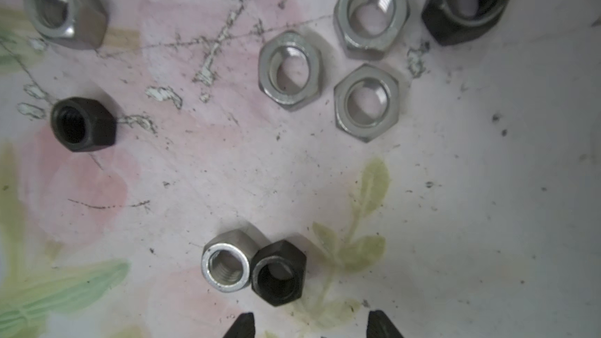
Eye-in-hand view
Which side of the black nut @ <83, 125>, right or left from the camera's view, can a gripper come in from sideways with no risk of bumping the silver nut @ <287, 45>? left
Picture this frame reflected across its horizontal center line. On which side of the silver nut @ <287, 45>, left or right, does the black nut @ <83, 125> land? left
